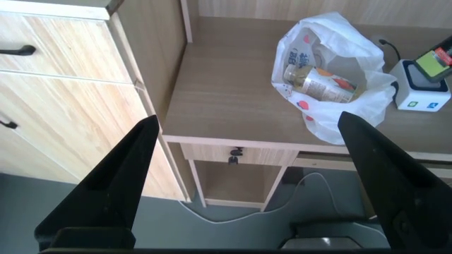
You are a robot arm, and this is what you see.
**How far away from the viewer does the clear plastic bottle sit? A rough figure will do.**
Depth: 54 centimeters.

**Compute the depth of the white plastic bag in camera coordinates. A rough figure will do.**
I'd say 59 centimeters.

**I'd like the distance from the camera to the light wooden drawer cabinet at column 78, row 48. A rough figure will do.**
The camera is 40 centimeters from the light wooden drawer cabinet at column 78, row 48.

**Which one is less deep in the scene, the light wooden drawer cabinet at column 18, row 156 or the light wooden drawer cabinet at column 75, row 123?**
Pretty sure it's the light wooden drawer cabinet at column 75, row 123.

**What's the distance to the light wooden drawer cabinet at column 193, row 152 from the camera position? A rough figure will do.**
The depth is 60 centimeters.

